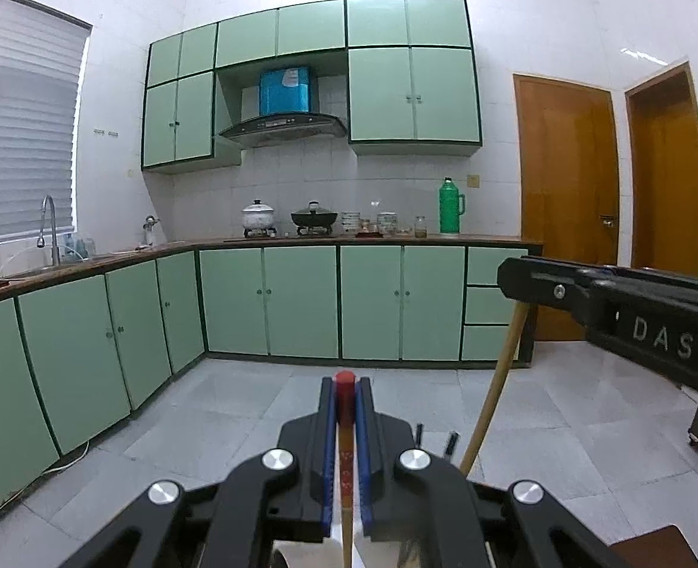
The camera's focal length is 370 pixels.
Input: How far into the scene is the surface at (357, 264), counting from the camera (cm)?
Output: Roughly 209.0 cm.
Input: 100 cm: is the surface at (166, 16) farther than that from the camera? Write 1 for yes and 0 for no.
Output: 1
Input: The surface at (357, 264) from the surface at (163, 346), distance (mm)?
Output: 1203 mm or so.
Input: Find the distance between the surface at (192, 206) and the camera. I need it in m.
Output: Its depth is about 2.768 m.
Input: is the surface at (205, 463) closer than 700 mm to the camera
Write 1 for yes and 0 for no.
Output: 0
